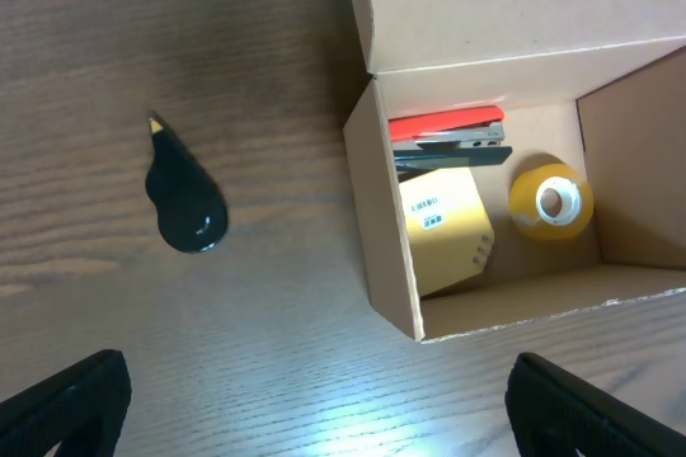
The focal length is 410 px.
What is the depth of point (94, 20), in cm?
28.7
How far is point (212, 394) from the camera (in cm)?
28.9
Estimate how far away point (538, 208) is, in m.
0.294
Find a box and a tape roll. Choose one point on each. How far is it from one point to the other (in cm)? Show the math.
Box: at (595, 67), depth: about 24.9 cm
Tape roll: at (549, 196), depth: about 30.2 cm
Difference in the image plane: about 7.4 cm
Depth difference = 30.2 - 24.9 = 5.3 cm
Distance = sqrt(difference in the image plane^2 + depth difference^2) = sqrt(7.4^2 + 5.3^2) = 9.1 cm
